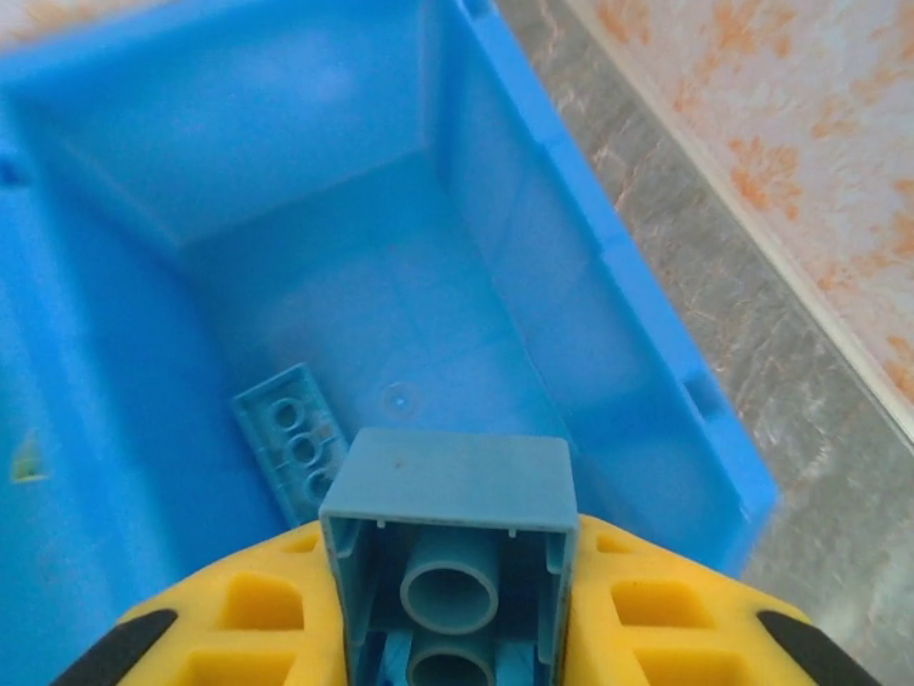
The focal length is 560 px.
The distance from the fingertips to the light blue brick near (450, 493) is one inch.
